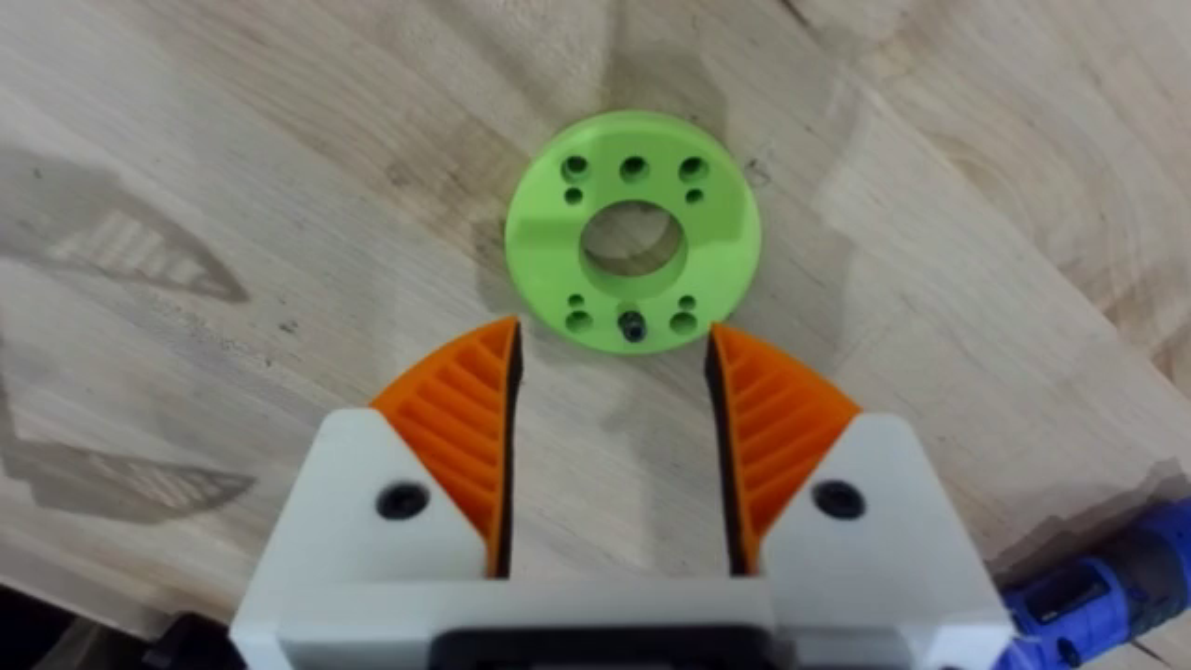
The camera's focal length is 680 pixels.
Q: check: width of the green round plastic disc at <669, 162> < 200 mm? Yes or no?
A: Yes.
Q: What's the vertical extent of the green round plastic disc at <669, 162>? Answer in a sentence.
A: As it sits, the green round plastic disc at <669, 162> is 21 mm tall.
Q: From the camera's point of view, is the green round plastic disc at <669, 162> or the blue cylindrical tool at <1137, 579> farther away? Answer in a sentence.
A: Of the blue cylindrical tool at <1137, 579> and the green round plastic disc at <669, 162>, the one with the larger depth is the blue cylindrical tool.
